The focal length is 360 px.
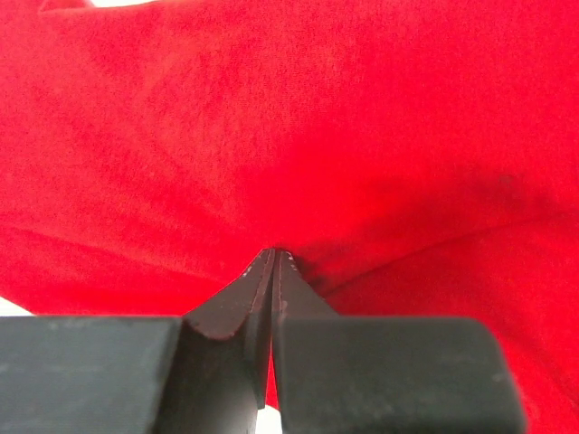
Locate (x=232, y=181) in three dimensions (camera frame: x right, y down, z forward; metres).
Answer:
(-0.023, -0.017, 0.146)

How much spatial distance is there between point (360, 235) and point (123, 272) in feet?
0.413

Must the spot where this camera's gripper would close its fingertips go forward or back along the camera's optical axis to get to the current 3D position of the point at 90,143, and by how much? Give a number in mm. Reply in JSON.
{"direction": "forward", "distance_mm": 30}

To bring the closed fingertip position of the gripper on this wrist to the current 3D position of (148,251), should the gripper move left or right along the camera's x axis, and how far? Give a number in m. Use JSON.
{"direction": "left", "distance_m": 0.061}

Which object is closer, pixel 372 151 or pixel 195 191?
pixel 372 151

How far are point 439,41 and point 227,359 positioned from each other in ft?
0.382

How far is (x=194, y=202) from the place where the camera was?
6.26 inches

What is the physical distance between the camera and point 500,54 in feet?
0.362

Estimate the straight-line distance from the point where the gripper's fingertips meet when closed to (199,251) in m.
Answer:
0.037

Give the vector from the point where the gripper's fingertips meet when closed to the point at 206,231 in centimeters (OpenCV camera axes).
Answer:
(-3.1, -1.3, 1.0)

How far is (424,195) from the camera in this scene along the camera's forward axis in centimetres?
12.3

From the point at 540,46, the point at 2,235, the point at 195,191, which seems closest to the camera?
the point at 540,46

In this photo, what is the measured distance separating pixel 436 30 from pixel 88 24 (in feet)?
0.511

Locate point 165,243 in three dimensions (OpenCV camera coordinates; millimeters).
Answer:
(-59, 10, 166)

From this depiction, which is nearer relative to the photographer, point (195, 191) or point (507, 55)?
point (507, 55)

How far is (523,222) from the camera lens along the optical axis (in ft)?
0.387

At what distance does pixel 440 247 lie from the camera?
12.7 centimetres

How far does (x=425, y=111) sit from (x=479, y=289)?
0.064 m

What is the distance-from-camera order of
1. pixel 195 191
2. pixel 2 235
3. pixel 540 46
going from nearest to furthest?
pixel 540 46
pixel 195 191
pixel 2 235

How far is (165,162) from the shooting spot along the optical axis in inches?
6.42

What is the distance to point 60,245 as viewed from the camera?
0.192 m

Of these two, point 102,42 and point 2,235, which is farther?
point 2,235

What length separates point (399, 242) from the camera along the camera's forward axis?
0.427 ft

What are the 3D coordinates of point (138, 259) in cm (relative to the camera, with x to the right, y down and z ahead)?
(-7.5, 1.8, 17.5)

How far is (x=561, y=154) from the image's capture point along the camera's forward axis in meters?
0.109

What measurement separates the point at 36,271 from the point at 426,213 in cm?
20.6

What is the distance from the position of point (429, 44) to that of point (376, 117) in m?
0.028
